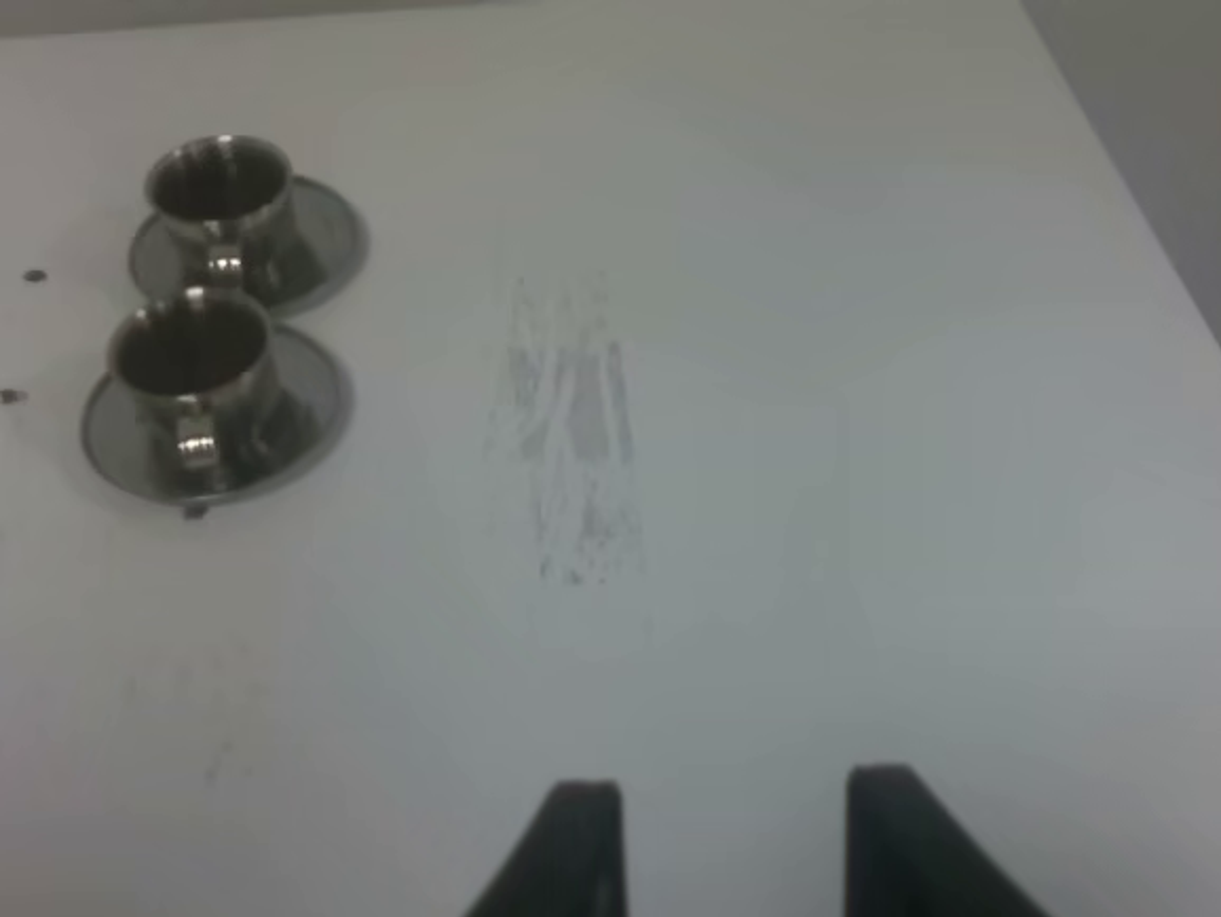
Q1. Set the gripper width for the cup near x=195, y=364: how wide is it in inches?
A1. 2.0 in

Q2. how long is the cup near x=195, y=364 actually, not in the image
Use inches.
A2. 2.8 in

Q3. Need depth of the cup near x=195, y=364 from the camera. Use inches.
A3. 18.3 in

